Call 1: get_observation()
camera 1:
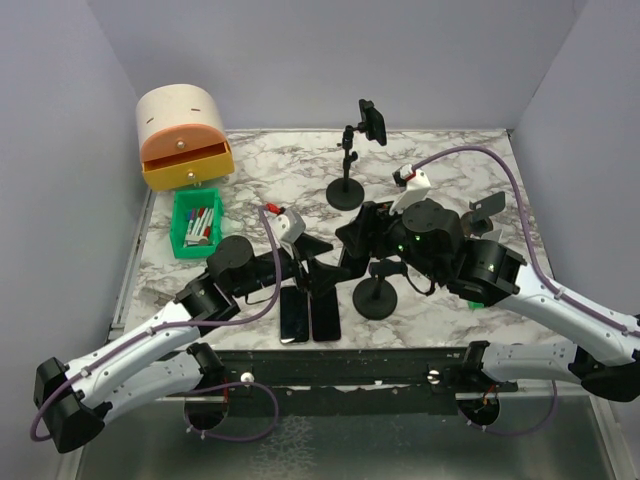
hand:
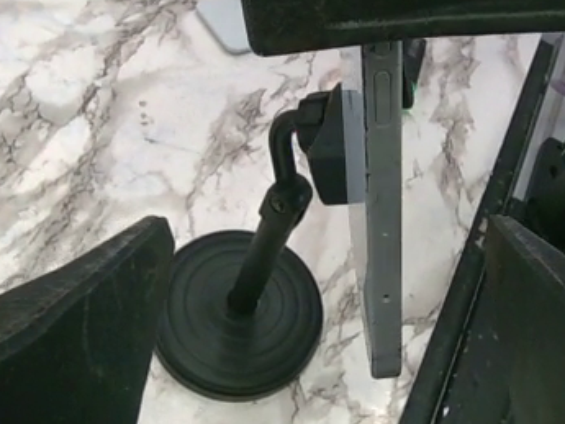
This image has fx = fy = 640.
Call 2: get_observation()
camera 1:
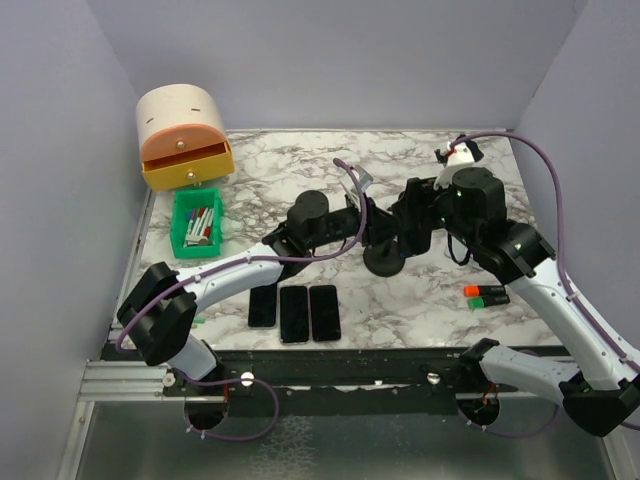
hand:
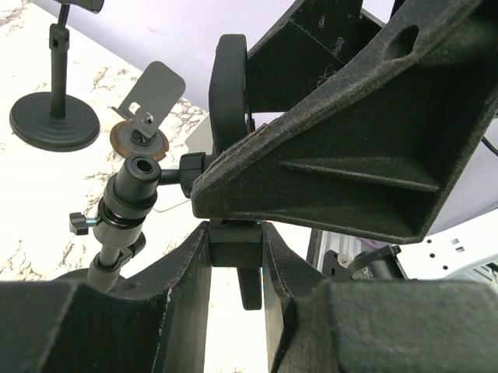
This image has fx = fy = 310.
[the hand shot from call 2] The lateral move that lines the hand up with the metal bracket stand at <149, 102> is 143 mm left.
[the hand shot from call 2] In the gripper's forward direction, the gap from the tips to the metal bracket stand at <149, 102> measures 304 mm.
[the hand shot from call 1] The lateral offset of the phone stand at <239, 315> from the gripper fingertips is 67 mm left.
